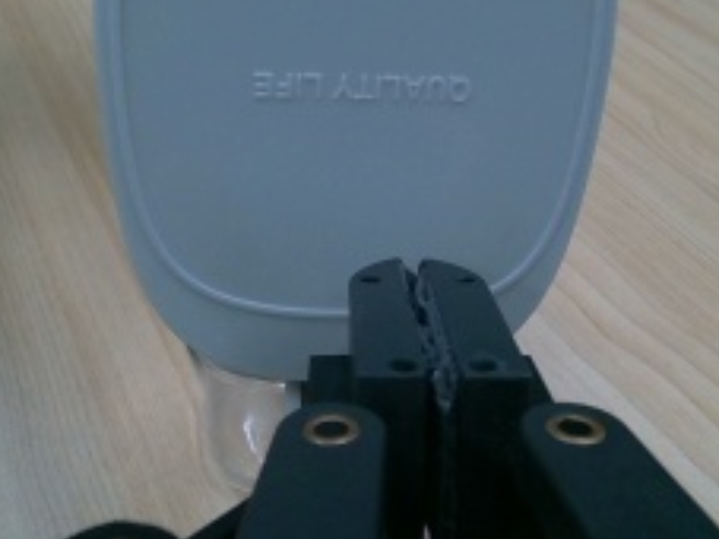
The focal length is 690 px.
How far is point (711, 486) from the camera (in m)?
0.223
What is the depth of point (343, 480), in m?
0.064
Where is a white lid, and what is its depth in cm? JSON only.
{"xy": [356, 33], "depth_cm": 11.8}
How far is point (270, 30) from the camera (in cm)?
12.5
